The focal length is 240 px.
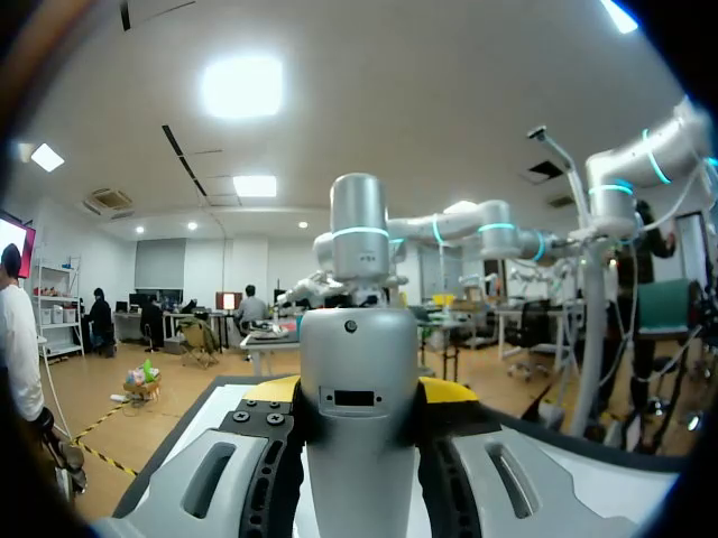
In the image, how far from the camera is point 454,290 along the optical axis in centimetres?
495.3

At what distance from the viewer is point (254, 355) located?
1.423 metres

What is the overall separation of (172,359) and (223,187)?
9.778 feet

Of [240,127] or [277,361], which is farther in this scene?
[277,361]

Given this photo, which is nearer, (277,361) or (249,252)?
(277,361)

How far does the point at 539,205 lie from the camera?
11.673ft

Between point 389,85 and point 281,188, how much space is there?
226.1 centimetres

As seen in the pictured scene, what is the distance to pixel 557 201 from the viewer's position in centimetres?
324.5

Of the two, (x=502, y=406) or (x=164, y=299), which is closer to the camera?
(x=502, y=406)

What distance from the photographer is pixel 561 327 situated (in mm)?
2019

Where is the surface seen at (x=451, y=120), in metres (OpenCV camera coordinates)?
(0.834, -1.510, 1.812)

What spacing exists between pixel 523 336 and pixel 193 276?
5.986m

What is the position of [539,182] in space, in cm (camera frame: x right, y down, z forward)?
(267.8, -146.6, 271.2)

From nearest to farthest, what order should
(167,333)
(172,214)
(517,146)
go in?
(517,146) → (172,214) → (167,333)

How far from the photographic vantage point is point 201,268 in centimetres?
432.2

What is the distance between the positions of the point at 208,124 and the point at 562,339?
4.423 metres

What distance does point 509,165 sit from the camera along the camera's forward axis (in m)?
2.430

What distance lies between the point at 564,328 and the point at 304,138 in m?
3.816

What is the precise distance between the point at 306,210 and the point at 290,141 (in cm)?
179.6

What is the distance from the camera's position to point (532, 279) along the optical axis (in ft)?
10.051

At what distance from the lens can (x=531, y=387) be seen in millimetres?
1790

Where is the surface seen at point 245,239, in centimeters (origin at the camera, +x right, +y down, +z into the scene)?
(-252.0, -80.3, 452.5)

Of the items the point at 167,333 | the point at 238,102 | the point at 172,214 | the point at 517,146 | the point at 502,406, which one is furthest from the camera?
the point at 167,333
